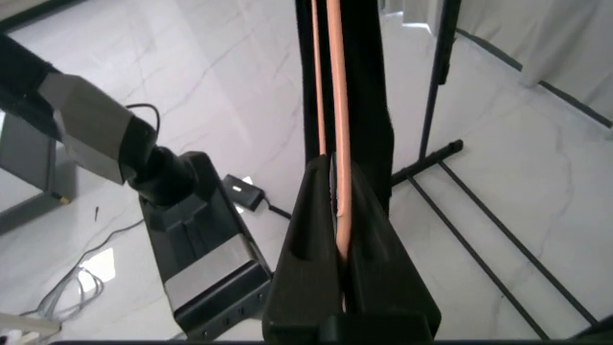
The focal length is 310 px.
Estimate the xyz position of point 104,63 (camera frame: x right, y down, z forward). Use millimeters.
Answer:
(-1499, -824, 2315)

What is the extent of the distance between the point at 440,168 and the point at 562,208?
430mm

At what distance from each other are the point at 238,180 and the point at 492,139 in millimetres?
1101

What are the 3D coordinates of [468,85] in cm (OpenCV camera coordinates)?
(78.3, -41.6, 146.6)

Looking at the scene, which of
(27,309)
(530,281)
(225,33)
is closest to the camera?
(530,281)

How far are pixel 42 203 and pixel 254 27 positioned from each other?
5.301 ft

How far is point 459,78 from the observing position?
1.503 metres

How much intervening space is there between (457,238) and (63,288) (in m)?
1.623

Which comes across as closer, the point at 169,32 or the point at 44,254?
the point at 44,254

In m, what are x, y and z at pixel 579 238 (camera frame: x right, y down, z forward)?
(0.926, 0.218, 1.028)

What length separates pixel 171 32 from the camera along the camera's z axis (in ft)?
7.606

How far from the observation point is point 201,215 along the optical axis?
0.504 metres

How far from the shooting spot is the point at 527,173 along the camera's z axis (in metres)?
1.183

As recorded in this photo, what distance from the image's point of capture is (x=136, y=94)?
2002 mm

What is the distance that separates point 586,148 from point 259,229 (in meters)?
1.320

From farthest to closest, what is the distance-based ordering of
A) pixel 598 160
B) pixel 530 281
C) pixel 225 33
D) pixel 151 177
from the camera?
pixel 225 33, pixel 598 160, pixel 530 281, pixel 151 177

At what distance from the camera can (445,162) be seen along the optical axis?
50.53 inches

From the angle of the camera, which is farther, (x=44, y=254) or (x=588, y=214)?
(x=44, y=254)

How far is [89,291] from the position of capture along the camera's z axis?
128.2 cm

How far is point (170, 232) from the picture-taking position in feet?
1.639

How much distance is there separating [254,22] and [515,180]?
181.5 centimetres

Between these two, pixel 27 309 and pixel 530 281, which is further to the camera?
pixel 27 309

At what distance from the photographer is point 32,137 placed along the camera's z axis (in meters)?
1.494
